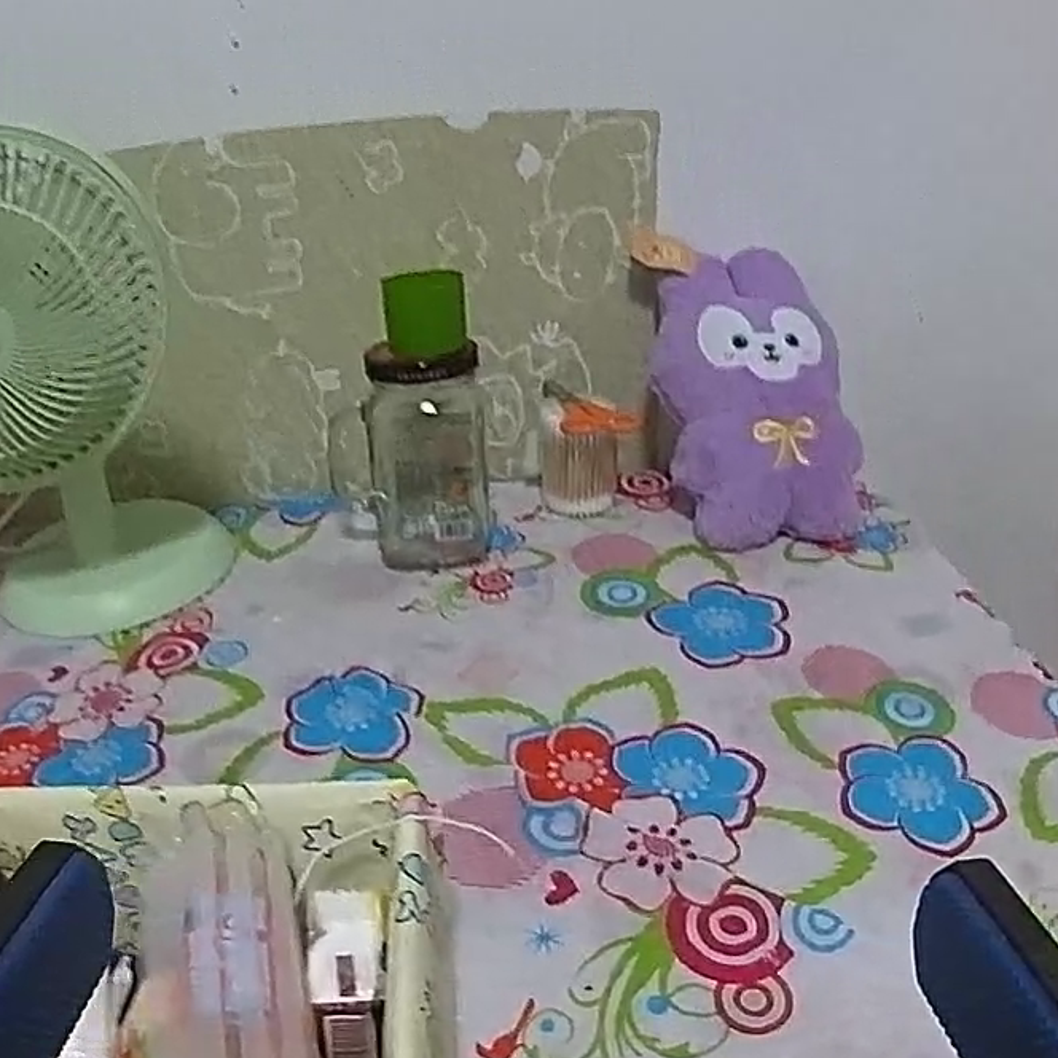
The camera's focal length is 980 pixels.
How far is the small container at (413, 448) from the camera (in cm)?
63.5
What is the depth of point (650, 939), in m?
0.368
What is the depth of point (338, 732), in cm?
49.8
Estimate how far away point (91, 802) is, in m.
0.306
